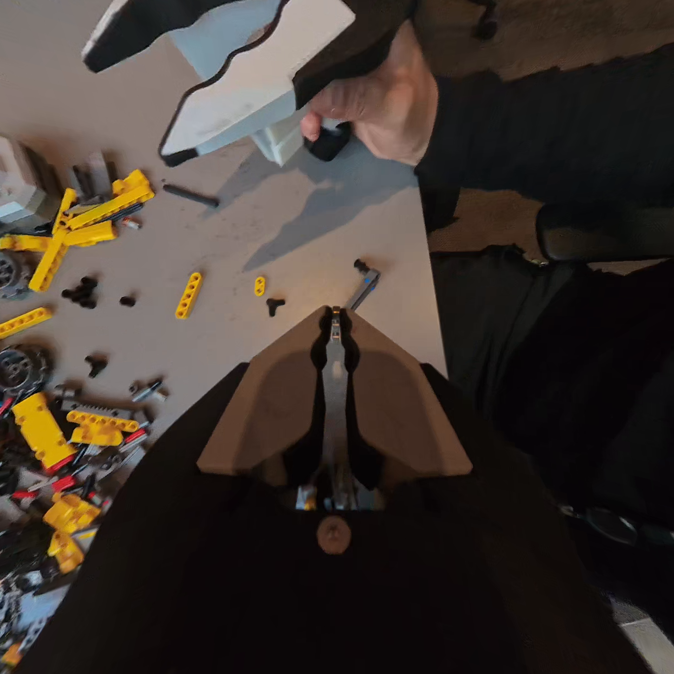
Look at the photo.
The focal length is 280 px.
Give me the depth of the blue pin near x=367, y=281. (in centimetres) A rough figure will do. around 24 centimetres
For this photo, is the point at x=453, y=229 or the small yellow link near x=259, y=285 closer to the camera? the small yellow link near x=259, y=285
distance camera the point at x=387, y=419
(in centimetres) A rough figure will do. around 8 centimetres
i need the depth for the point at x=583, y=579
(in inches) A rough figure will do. around 2 inches
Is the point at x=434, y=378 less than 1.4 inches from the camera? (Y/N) N
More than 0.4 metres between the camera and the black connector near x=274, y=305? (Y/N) N
